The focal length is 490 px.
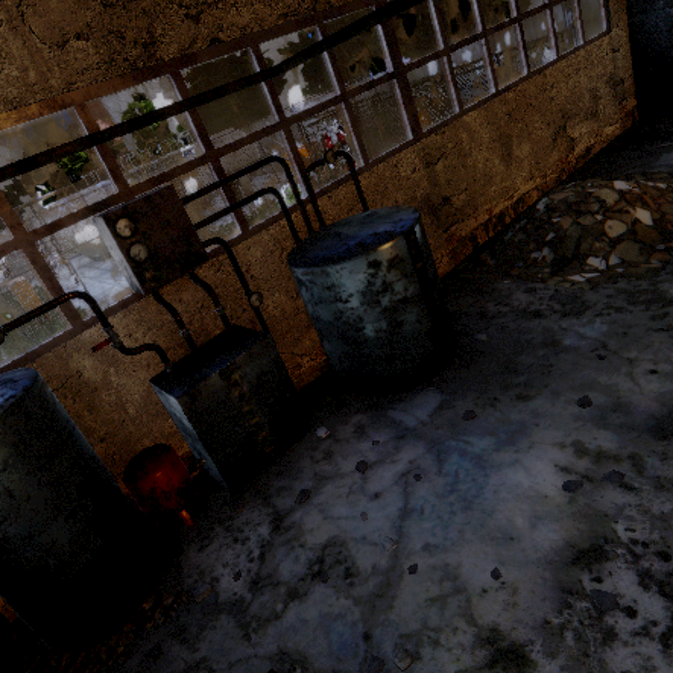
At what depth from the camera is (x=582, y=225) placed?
27.7 feet

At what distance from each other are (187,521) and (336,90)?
264 inches

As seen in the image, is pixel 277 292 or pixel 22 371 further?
pixel 277 292

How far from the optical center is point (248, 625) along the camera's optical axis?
4.76 metres

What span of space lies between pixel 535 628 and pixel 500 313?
484 cm

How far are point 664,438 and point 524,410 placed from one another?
135 cm

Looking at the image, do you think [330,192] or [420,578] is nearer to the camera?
[420,578]

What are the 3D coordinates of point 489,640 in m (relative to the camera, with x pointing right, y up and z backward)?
(1.16, -2.32, -3.99)

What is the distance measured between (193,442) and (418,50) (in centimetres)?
2376

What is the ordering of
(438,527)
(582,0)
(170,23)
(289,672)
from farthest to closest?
(582,0) > (170,23) > (438,527) > (289,672)

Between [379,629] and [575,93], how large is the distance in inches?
497

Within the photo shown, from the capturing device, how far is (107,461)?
619 centimetres

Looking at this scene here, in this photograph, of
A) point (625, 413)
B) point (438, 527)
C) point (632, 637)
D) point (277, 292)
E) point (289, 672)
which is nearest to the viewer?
point (632, 637)

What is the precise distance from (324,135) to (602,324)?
17.9 meters

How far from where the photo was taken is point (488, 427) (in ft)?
19.3

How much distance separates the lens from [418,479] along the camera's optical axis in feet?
18.2

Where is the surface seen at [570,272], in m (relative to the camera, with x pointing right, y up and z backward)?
(3.82, 1.09, -8.20)

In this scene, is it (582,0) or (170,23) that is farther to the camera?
(582,0)

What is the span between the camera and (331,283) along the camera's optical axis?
628 centimetres

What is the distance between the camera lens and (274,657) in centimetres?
442

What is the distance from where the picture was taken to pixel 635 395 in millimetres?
5558

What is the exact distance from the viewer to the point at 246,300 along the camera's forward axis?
7094mm

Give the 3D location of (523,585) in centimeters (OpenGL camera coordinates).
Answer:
(152, -203, -425)
